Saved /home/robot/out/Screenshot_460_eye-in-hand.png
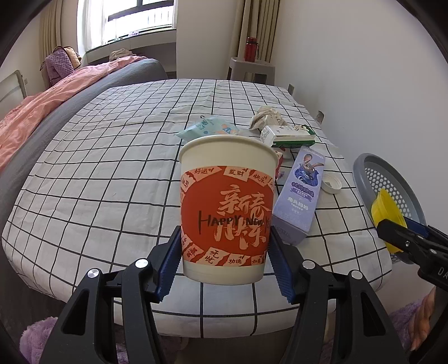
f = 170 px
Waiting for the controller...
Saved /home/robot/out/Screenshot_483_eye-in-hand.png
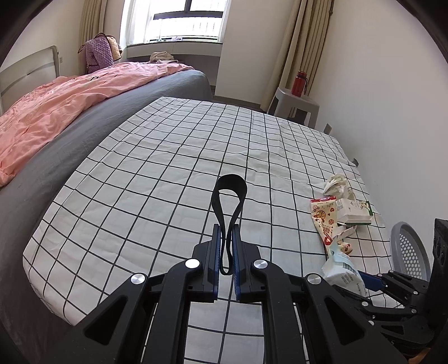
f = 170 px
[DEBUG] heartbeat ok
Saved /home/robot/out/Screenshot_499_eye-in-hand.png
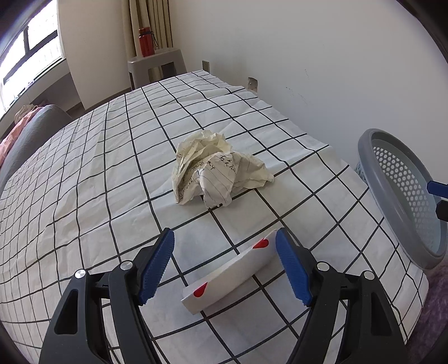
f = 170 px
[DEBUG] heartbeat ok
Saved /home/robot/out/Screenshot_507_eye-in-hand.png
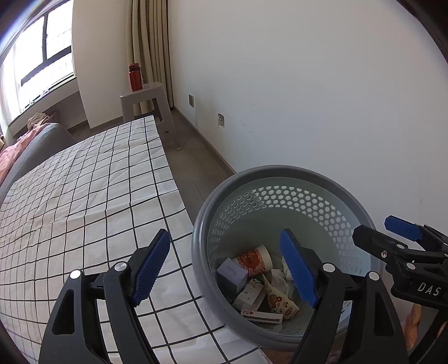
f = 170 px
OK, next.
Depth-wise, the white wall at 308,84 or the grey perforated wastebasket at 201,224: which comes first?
grey perforated wastebasket

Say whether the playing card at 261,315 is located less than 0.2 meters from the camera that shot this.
No.

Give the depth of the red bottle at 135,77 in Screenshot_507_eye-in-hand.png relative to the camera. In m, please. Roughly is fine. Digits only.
0.77

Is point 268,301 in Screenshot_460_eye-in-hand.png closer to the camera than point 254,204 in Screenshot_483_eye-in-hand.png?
Yes.

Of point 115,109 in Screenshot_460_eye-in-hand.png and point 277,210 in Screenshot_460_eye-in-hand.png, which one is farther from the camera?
point 115,109 in Screenshot_460_eye-in-hand.png

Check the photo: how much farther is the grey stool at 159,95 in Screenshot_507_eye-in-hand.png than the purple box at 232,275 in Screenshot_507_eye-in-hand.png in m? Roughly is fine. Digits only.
0.61

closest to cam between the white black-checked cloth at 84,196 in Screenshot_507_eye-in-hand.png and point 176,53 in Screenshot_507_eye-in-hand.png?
white black-checked cloth at 84,196 in Screenshot_507_eye-in-hand.png

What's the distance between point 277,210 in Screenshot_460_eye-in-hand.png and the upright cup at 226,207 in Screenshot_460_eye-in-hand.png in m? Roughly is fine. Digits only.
0.09

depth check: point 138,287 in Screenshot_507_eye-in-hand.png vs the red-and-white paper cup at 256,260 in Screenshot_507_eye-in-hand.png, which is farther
red-and-white paper cup at 256,260 in Screenshot_507_eye-in-hand.png

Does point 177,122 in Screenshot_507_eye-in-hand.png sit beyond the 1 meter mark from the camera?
Yes.

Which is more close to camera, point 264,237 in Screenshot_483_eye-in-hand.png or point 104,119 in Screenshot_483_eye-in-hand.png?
point 264,237 in Screenshot_483_eye-in-hand.png

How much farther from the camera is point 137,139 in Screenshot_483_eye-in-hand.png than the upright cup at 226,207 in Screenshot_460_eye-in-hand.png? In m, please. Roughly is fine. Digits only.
0.25

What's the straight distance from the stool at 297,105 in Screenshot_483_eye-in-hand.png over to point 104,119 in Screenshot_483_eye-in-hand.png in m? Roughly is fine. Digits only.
1.03

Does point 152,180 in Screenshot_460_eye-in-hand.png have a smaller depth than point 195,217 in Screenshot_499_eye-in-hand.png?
No.

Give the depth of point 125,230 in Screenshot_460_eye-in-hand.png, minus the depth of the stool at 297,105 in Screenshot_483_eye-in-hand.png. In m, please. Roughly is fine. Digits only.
-0.76

